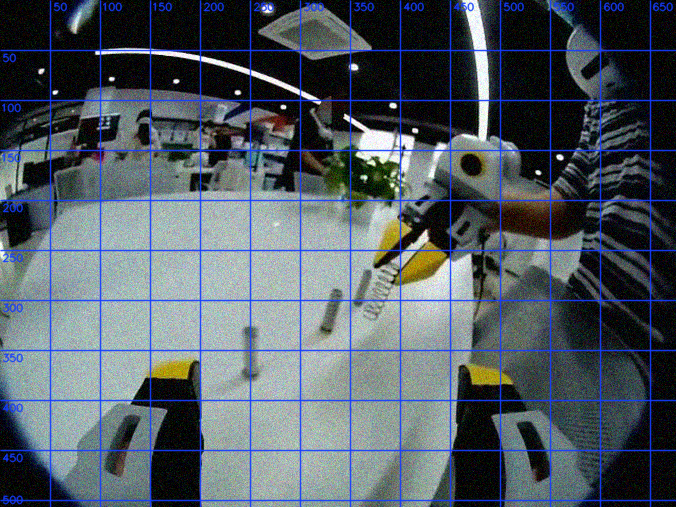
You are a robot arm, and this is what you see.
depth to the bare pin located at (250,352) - 163 millimetres
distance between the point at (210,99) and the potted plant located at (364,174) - 4740 millimetres
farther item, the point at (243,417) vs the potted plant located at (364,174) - the potted plant located at (364,174)
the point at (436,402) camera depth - 185 millimetres
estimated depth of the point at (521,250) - 3197 millimetres
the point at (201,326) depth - 215 millimetres
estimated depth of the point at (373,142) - 4679 millimetres
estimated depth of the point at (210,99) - 3234 millimetres
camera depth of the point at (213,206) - 727 millimetres
